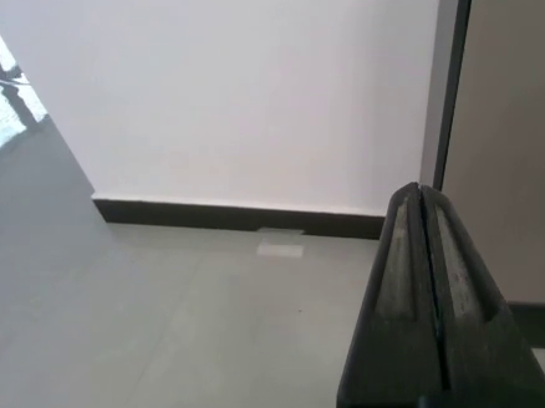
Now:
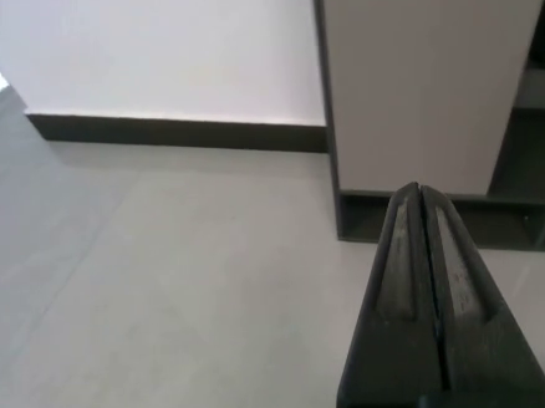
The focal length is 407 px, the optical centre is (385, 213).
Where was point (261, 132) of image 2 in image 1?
[326, 220]
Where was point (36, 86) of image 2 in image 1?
[106, 173]
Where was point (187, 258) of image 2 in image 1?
[262, 359]
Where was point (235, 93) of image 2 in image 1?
[305, 185]
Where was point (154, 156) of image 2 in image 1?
[217, 241]
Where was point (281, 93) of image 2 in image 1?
[351, 187]
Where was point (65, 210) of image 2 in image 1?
[132, 302]
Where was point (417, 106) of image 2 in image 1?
[523, 235]
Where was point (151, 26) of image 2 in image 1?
[234, 126]
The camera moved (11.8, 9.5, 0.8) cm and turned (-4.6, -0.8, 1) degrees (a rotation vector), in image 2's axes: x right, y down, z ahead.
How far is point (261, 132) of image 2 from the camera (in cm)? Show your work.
Same point in image 1: (326, 220)
Lens distortion: small
Without the rotation = (326, 220) rotated by (4.6, 0.8, -1) degrees = (332, 188)
Shift in x = 332 − 261 = 71 px
Pixels from centre = 332 − 385 = -53 px
Depth = (focal length × move right − pixels from centre × move ahead) ÷ shift = (407 × 11.8 − (-53) × 0.8) ÷ 71 = (4802.6 − (-42.4)) ÷ 71 = 4845 ÷ 71 = 68.2 cm
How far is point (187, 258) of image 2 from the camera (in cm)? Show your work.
Same point in image 1: (262, 359)
Lens distortion: small
Without the rotation = (262, 359) rotated by (4.6, 0.8, -1) degrees = (273, 325)
Shift in x = 273 − 187 = 86 px
Pixels from centre = 273 − 385 = -112 px
Depth = (focal length × move right − pixels from centre × move ahead) ÷ shift = (407 × 11.8 − (-112) × 0.8) ÷ 86 = (4802.6 − (-89.6)) ÷ 86 = 4892.2 ÷ 86 = 56.9 cm
